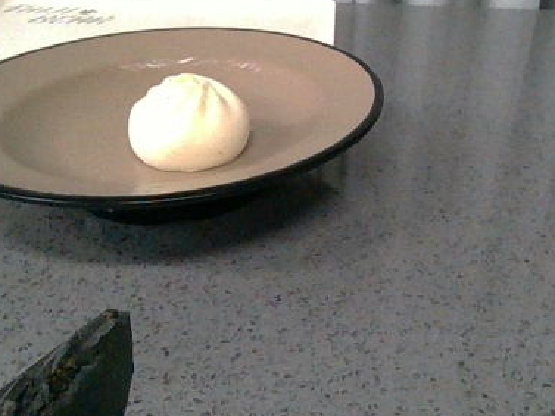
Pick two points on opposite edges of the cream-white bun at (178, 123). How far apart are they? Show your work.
Real size ≈ 5.8 cm
Endpoints: (128, 123), (249, 123)
Size in the image = 249 - 128 = 121 px
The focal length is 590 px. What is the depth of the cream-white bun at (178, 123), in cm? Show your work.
Depth = focal length × real size / size in the image = 590 × 5.8 / 121 = 28.3 cm
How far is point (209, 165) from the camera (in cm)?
28.5
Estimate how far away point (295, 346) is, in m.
0.209
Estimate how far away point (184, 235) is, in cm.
26.8
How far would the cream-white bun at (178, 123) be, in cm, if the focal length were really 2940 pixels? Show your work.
Depth = focal length × real size / size in the image = 2940 × 5.8 / 121 = 140.9 cm
